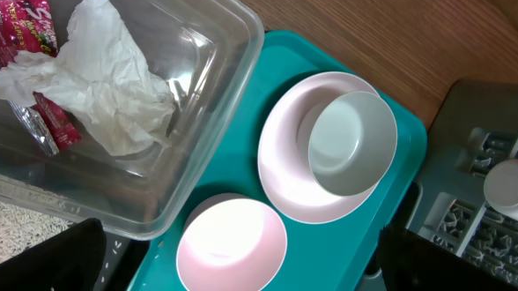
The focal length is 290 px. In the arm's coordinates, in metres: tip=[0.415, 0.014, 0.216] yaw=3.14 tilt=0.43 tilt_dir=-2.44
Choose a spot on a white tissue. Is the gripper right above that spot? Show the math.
White tissue: pixel (98, 80)
Where the gripper would land: (172, 128)
Offset right in the image ~ -0.063 m
Offset up in the image ~ 0.050 m
Image right, in the arm's axes = (cos(yaw), sin(yaw)) = (cos(3.14), sin(3.14)) = (-1.000, 0.002)
Image up, in the arm's axes = (-sin(yaw), cos(yaw)) = (-0.002, -1.000)
Move = offset right * image right + offset up * image up = -0.063 * (-1.000, 0.002) + 0.050 * (-0.002, -1.000) = (0.063, -0.050) m
New position = tip + move = (0.415, 0.014) + (0.063, -0.050) = (0.478, -0.036) m
Distance to move = sqrt(0.063**2 + (-0.050)**2) = 0.080 m
Lined up (within 0.02 m)? 0.080 >= 0.02, so no
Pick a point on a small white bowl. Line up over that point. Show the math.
Small white bowl: pixel (233, 242)
Where the gripper would land: (172, 128)
Offset right in the image ~ 0.064 m
Offset up in the image ~ -0.138 m
Image right, in the arm's axes = (cos(yaw), sin(yaw)) = (cos(3.14), sin(3.14)) = (-1.000, 0.002)
Image up, in the arm's axes = (-sin(yaw), cos(yaw)) = (-0.002, -1.000)
Move = offset right * image right + offset up * image up = 0.064 * (-1.000, 0.002) + (-0.138) * (-0.002, -1.000) = (-0.064, 0.138) m
New position = tip + move = (0.415, 0.014) + (-0.064, 0.138) = (0.351, 0.152) m
Distance to move = sqrt((-0.064)**2 + 0.138**2) = 0.152 m
Lined up before the move (within 0.02 m)? 0.152 >= 0.02, so no
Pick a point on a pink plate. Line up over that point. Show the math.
Pink plate: pixel (298, 197)
Where the gripper would land: (172, 128)
Offset right in the image ~ 0.149 m
Offset up in the image ~ -0.093 m
Image right, in the arm's axes = (cos(yaw), sin(yaw)) = (cos(3.14), sin(3.14)) = (-1.000, 0.002)
Image up, in the arm's axes = (-sin(yaw), cos(yaw)) = (-0.002, -1.000)
Move = offset right * image right + offset up * image up = 0.149 * (-1.000, 0.002) + (-0.093) * (-0.002, -1.000) = (-0.149, 0.093) m
New position = tip + move = (0.415, 0.014) + (-0.149, 0.093) = (0.266, 0.107) m
Distance to move = sqrt((-0.149)**2 + 0.093**2) = 0.176 m
Lined up before the move (within 0.02 m)? 0.176 >= 0.02, so no
